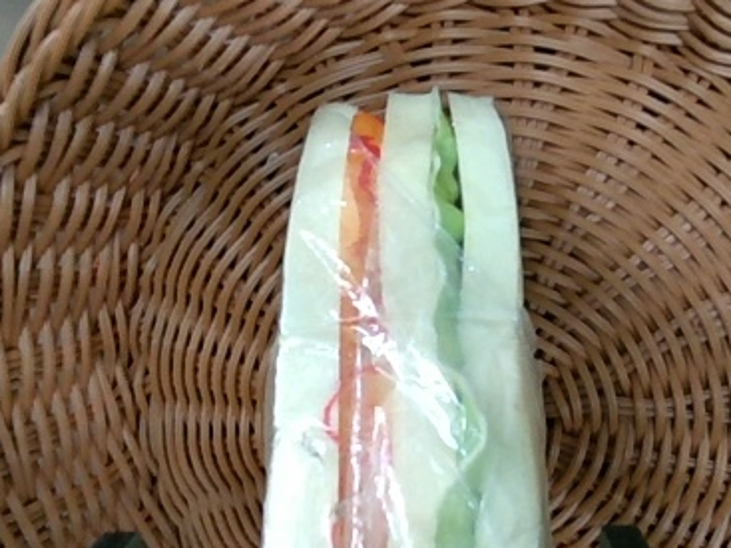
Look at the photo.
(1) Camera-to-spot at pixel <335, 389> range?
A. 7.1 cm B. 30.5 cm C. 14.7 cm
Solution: C
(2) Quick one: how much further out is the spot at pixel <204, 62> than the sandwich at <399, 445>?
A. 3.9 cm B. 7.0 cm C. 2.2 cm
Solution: B
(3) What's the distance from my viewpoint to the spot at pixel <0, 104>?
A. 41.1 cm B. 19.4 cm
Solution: B
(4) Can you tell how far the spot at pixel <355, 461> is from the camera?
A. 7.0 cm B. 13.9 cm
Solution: B
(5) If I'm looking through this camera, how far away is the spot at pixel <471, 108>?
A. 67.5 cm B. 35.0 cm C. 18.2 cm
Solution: C
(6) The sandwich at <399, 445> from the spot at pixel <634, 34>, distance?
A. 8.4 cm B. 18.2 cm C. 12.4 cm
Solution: C
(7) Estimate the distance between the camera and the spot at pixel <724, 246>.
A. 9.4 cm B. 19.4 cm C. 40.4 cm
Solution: B
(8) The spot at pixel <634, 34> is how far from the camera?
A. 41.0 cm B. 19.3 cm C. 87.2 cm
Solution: B
